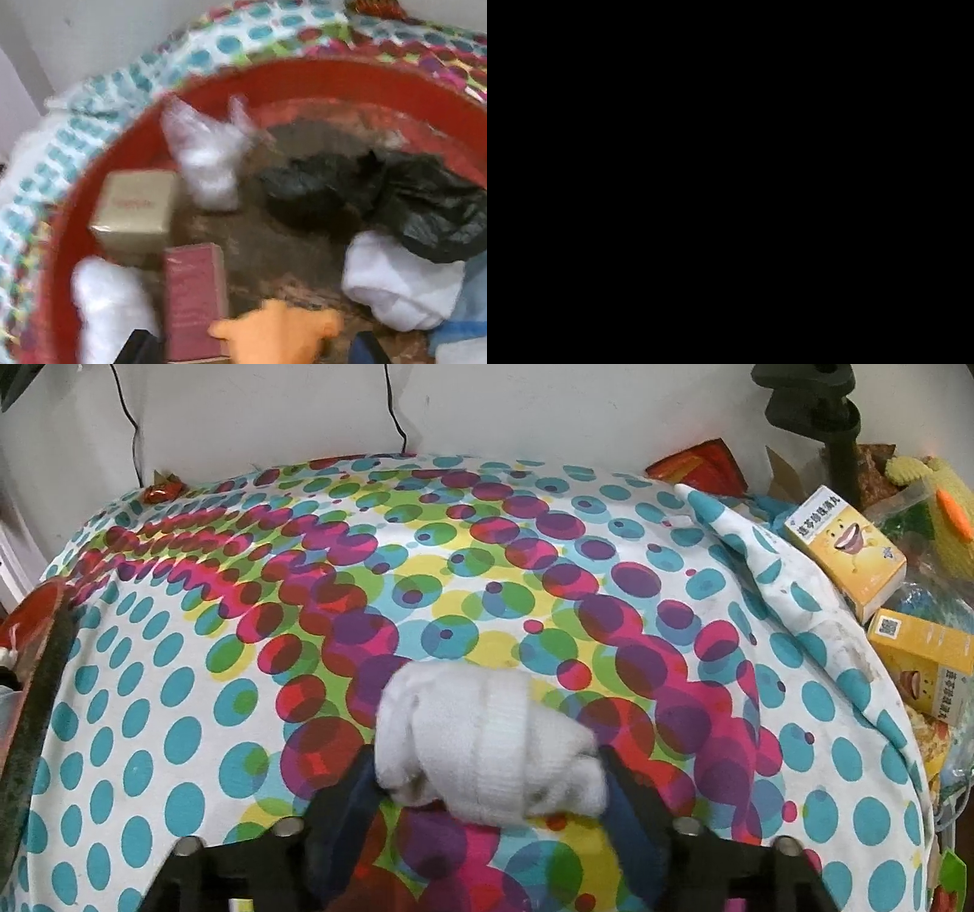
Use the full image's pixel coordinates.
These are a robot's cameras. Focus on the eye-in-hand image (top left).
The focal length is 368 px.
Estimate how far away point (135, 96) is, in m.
0.499
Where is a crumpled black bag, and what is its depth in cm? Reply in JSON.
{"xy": [390, 201], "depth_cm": 15.6}
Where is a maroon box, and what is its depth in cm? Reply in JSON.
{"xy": [195, 303], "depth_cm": 17.8}
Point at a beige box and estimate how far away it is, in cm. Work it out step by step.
Location: (134, 209)
Edge pixels: (125, 255), (143, 170)
Size in the image = √((143 - 125)² + (255 - 170)²) = 87 px
Actual size ≈ 5.0 cm
Distance = focal length · actual size / size in the image = 368 · 5.0 / 87 = 21.1 cm
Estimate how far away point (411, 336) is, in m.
0.183
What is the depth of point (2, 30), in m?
0.558
